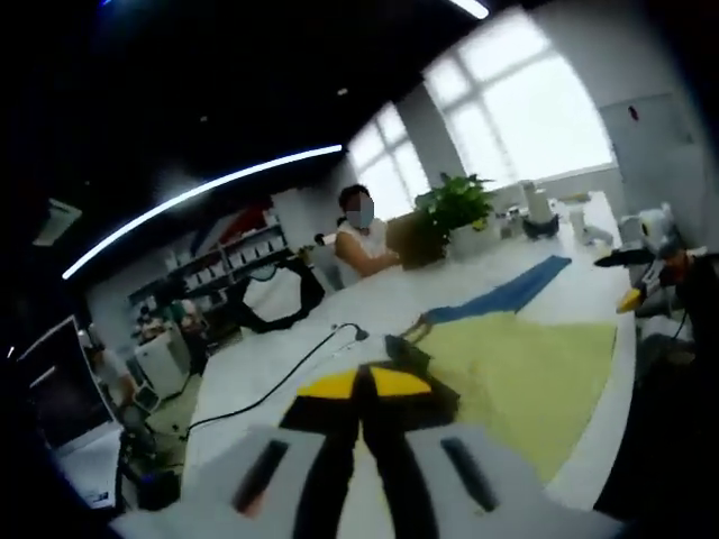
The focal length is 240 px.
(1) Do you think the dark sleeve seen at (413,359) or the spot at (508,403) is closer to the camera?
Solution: the spot at (508,403)
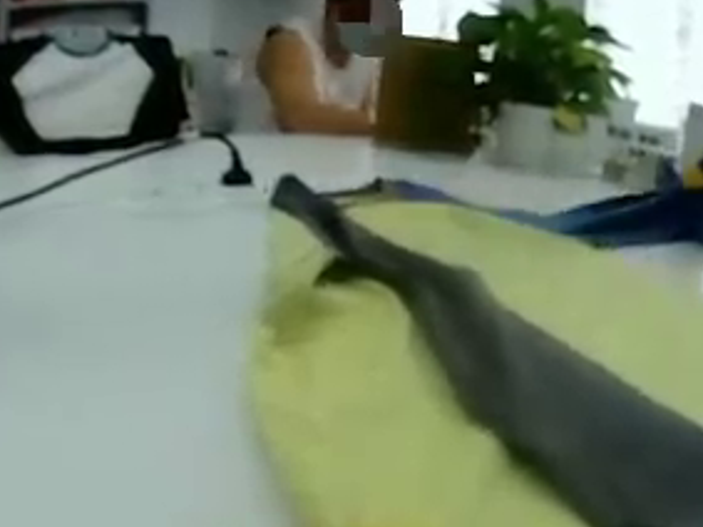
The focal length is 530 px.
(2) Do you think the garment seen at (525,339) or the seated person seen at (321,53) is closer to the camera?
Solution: the garment
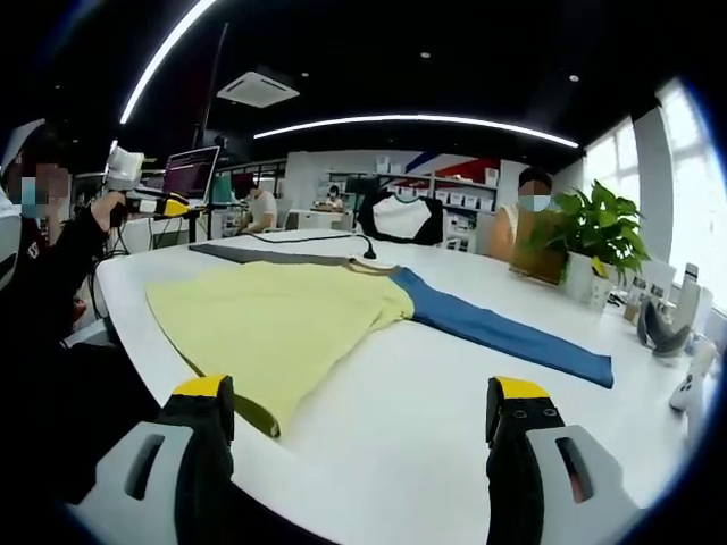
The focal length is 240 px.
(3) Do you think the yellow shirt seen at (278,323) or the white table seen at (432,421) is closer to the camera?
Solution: the white table
